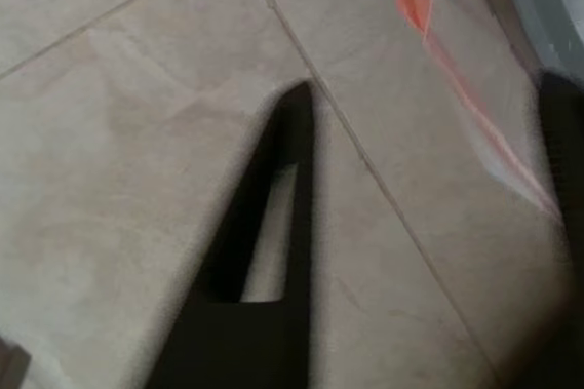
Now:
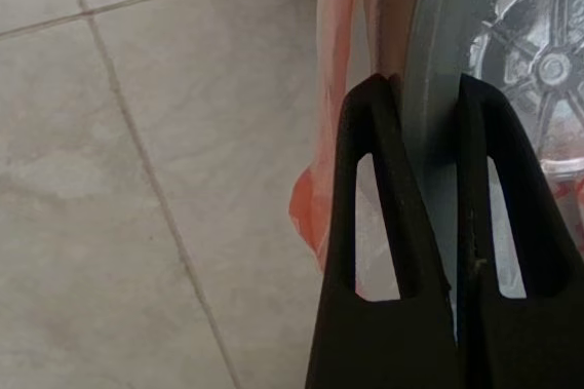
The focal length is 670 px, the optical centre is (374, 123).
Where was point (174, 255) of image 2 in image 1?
[353, 152]
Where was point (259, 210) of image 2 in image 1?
[421, 99]
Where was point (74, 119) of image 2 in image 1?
[244, 40]
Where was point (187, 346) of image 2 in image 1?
[381, 238]
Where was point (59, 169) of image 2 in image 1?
[240, 88]
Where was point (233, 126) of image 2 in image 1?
[381, 21]
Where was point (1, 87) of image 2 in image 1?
[181, 22]
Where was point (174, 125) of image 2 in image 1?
[329, 29]
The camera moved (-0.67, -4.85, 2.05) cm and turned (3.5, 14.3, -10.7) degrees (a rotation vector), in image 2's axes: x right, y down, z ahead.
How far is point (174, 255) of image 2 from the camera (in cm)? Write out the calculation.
In image 1: (353, 152)
Lens distortion: small
Corrected for the turn = (353, 152) rotated by (-3.5, -14.3, 10.7) degrees = (172, 174)
Disparity in y = 174 - 255 = -81 px
Pixels from centre = 174 - 123 = 51 px
Depth = (focal length * move down - pixels from centre * move ahead) / disparity = (670 * (-4.85) - 51 * 2.05) / (-81) = (-3249.5 - 104.55) / (-81) = -3354.05 / (-81) = 41.4 cm
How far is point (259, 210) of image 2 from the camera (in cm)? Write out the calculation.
In image 1: (421, 99)
Lens distortion: small
Corrected for the turn = (421, 99) rotated by (-3.5, -14.3, 10.7) degrees = (253, 133)
Disparity in y = 133 - 210 = -77 px
Pixels from centre = 133 - 123 = 10 px
Depth = (focal length * move down - pixels from centre * move ahead) / disparity = (670 * (-4.85) - 10 * 2.05) / (-77) = (-3249.5 - 20.5) / (-77) = -3270 / (-77) = 42.5 cm
